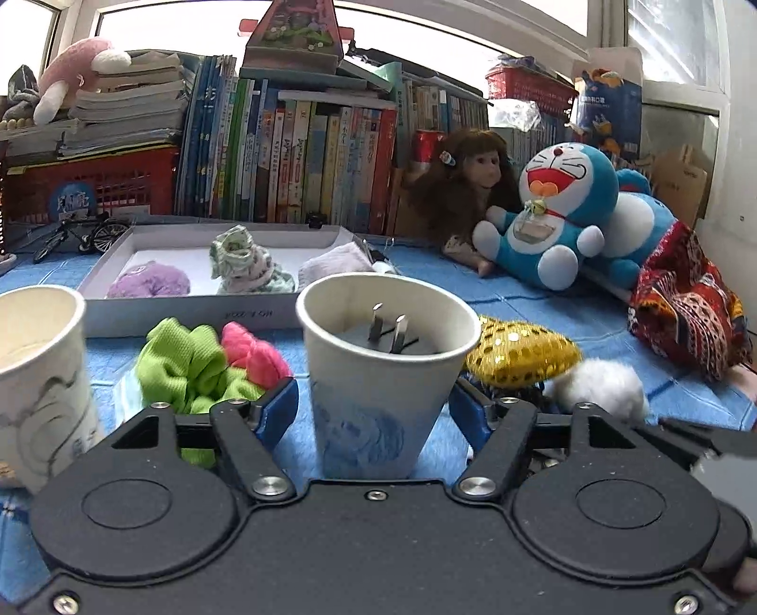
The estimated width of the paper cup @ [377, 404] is 6.0 centimetres.
